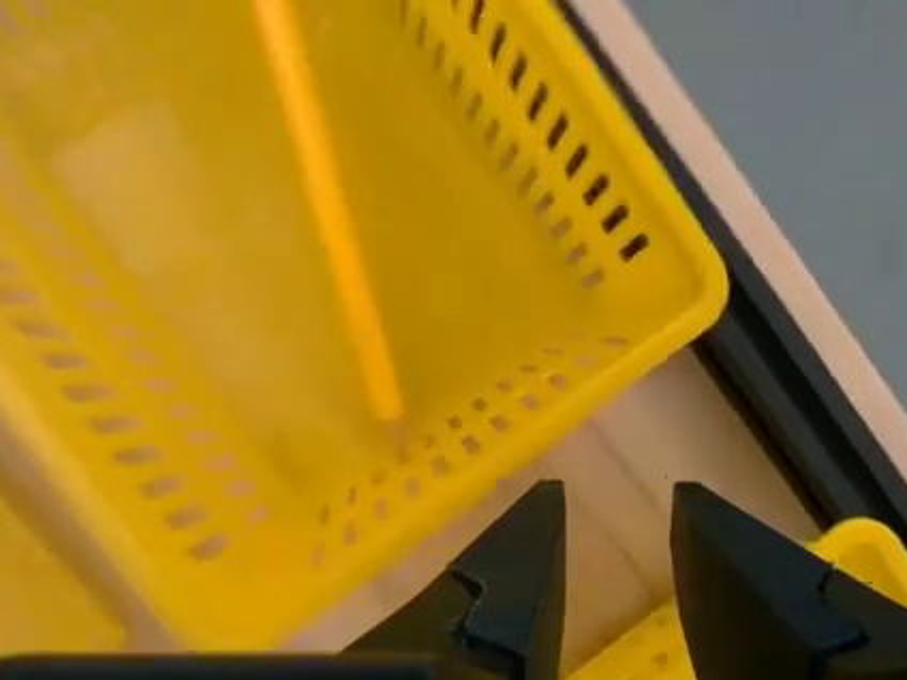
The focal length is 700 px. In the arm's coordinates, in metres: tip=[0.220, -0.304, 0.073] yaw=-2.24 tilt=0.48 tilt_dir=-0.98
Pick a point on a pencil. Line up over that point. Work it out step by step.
Pencil: at (326, 204)
Where the gripper would land: (563, 487)
Gap right in the picture ≈ -0.058 m
Gap up in the picture ≈ 0.067 m
Picture right, in the arm's axes = (cos(yaw), sin(yaw)) = (cos(-2.24), sin(-2.24)) = (-0.620, -0.784)
Picture up, in the arm's axes = (-sin(yaw), cos(yaw)) = (0.784, -0.620)
Move = gap right × picture right + gap up × picture up = -0.058 × (-0.620, -0.784) + 0.067 × (0.784, -0.620) = (0.088, 0.004) m
Goal = tip + move = (0.220, -0.304) + (0.088, 0.004) = (0.308, -0.300) m
Length of the move = √(0.088² + 0.004²) = 0.088 m
Lined up before moving (within 0.02 m)? 0.088 ≥ 0.02, so no
